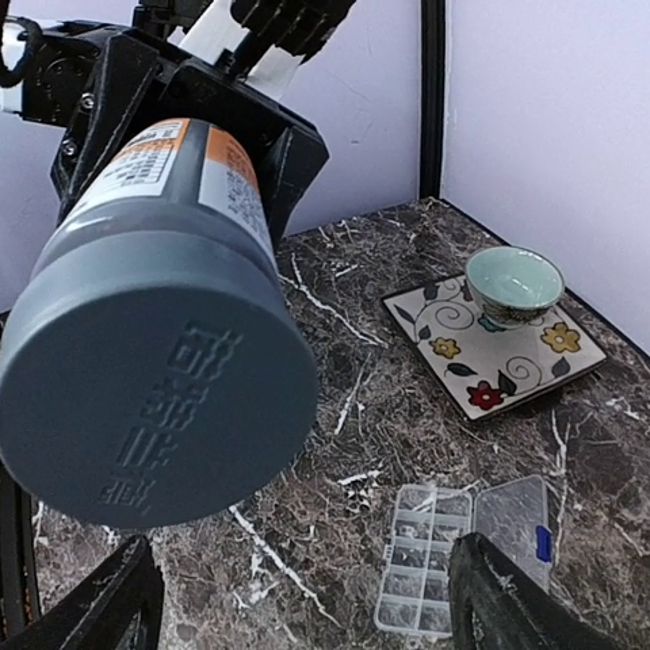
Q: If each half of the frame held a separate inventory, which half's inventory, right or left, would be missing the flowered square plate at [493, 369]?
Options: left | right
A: left
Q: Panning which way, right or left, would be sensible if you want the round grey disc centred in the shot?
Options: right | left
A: left
